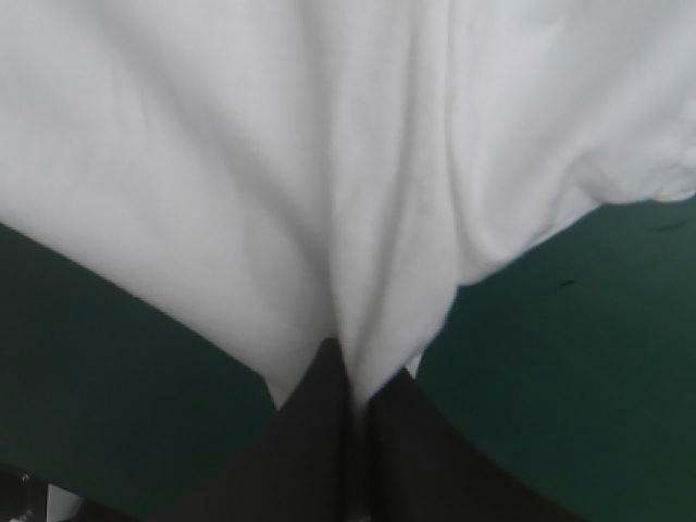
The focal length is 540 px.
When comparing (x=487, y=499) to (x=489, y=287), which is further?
(x=489, y=287)

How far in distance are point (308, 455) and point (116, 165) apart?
0.348 ft

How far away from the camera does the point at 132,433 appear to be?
221 mm

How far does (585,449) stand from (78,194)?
6.99 inches

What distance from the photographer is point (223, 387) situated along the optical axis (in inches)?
7.93

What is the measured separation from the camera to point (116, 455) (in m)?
0.227

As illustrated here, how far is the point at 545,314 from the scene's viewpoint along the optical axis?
0.165 m

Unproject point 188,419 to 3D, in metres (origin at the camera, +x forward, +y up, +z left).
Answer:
(0.212, -0.072, 0.062)

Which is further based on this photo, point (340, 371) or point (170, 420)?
point (170, 420)

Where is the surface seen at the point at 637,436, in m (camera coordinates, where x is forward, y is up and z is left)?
(0.175, -0.065, -0.094)

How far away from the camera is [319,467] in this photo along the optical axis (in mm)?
71

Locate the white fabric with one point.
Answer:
(348, 163)

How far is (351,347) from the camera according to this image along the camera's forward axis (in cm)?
11.2

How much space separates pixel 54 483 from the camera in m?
0.242

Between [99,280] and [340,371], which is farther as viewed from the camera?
[99,280]

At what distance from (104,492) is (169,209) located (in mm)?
161

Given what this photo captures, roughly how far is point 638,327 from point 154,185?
14.6 cm

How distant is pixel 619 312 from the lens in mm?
160
